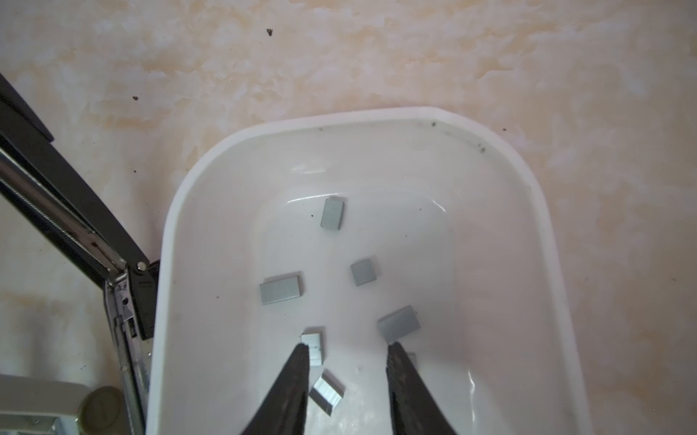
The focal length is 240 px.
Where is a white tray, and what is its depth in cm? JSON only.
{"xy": [446, 215], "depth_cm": 16.0}
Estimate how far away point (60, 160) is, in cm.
13.5
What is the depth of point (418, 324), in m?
0.152
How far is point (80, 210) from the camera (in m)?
0.134
